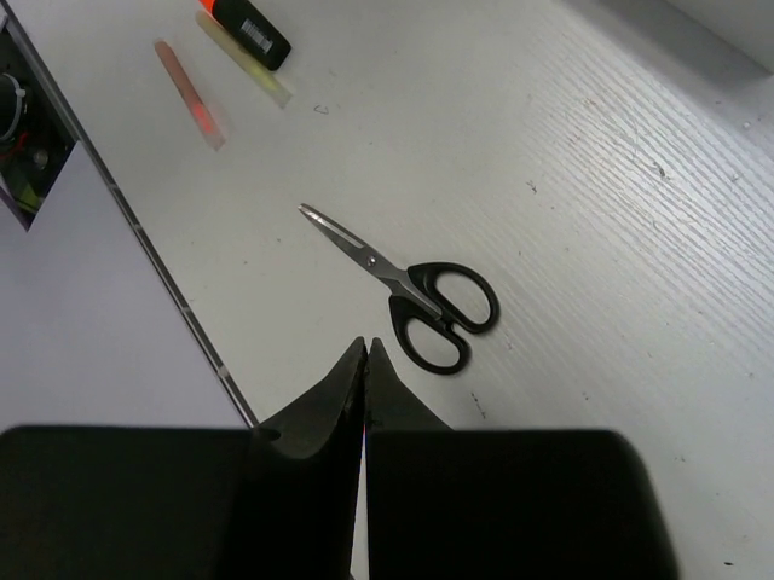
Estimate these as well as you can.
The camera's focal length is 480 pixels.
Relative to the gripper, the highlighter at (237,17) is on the left.
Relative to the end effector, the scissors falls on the right.
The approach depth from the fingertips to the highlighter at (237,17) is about 0.292 meters.
